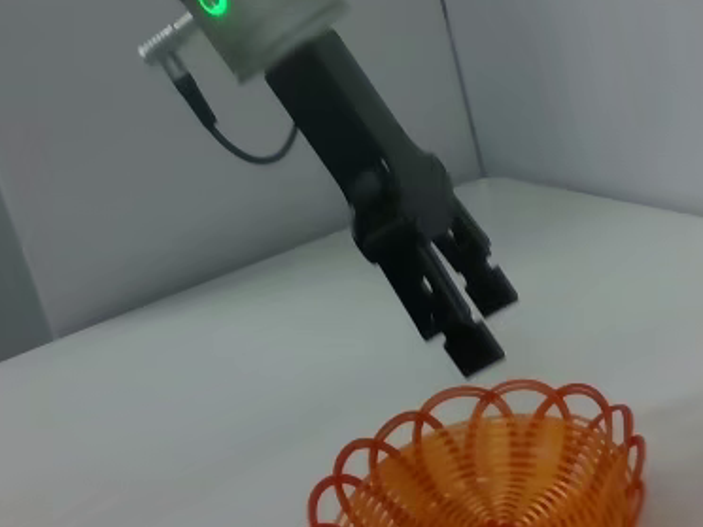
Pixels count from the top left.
depth at the spot at pixel (575, 289): 70 cm
the spot at pixel (609, 51) range from camera: 79 cm
camera-to-spot at pixel (40, 424) distance: 72 cm
